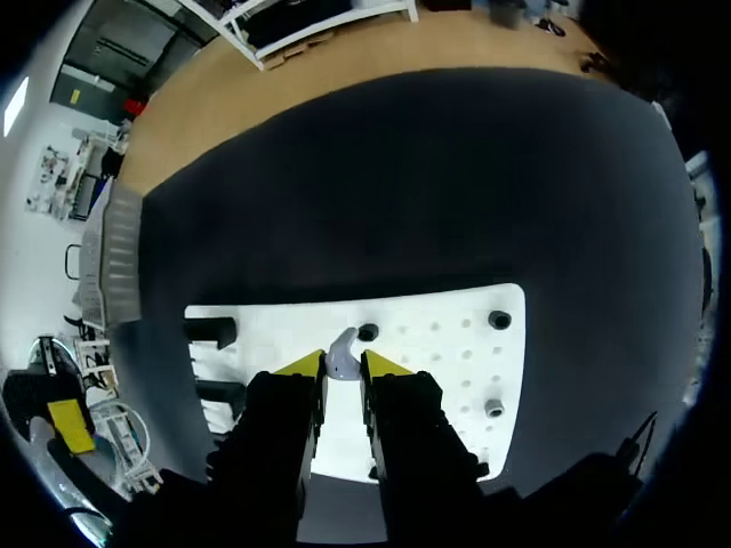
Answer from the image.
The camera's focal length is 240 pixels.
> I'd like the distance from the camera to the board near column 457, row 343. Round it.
The camera is 0.13 m from the board near column 457, row 343.
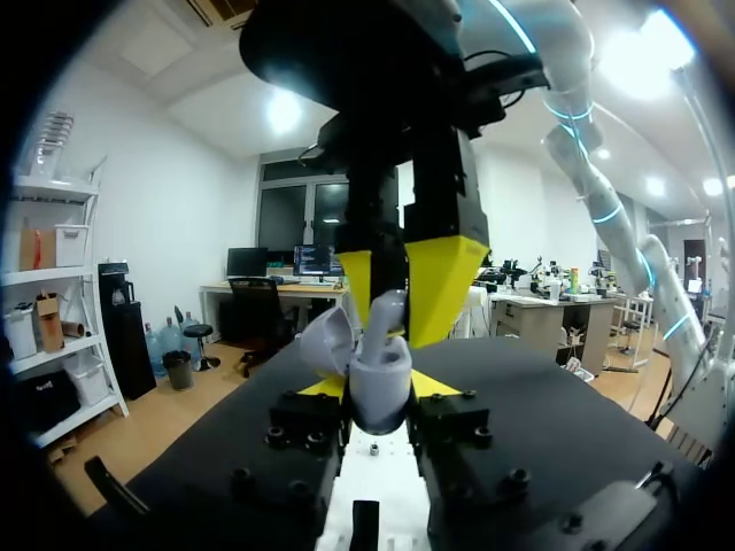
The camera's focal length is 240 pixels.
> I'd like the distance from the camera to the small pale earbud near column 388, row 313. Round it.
The camera is 0.08 m from the small pale earbud near column 388, row 313.
